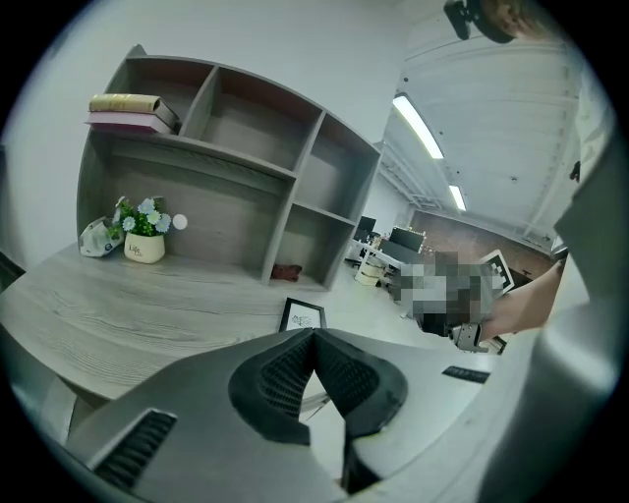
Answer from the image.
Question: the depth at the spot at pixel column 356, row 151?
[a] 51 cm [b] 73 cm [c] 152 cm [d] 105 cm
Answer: [a]

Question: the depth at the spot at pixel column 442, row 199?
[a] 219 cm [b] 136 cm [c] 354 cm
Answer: [c]

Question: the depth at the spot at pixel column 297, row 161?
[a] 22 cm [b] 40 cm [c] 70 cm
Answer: [b]

